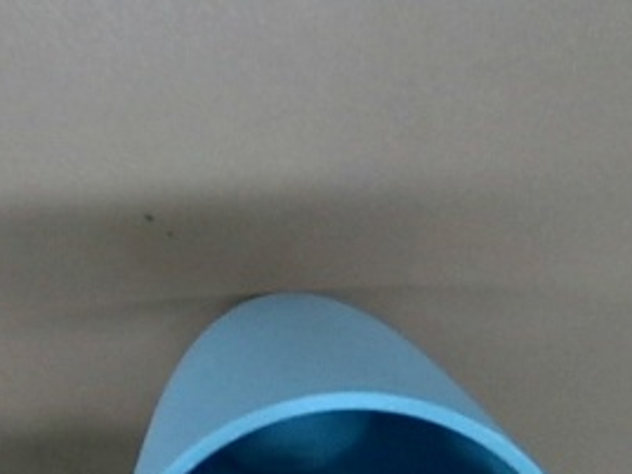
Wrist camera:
Question: Could you estimate how far the blue cup at x=307, y=399 is from the camera? (Unit: centimeters) Digits only.
Answer: 13.9

Question: Find the distance between the spot at x=123, y=48 and the camera. (Unit: centimeters) Digits only.
Answer: 22.3

Question: What's the depth of the spot at x=222, y=418 in this frame? (Unit: centimeters) Digits only.
Answer: 14.2

Question: What's the z-distance of the spot at x=203, y=29 from the camera? (Unit: centimeters) Digits only.
Answer: 22.5

Question: For this image, determine the depth of the spot at x=371, y=29. (Unit: centimeters) Digits only.
Answer: 23.1

